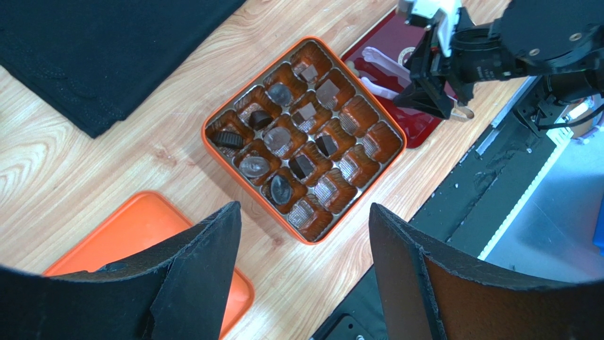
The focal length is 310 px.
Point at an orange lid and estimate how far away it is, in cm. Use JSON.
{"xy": [145, 221], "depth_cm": 34.7}
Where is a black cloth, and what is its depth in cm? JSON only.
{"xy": [93, 51], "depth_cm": 34.1}
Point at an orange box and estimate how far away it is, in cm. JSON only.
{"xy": [351, 119], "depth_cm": 39.3}
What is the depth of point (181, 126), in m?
0.367
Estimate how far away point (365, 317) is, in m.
0.403
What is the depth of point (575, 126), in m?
0.524
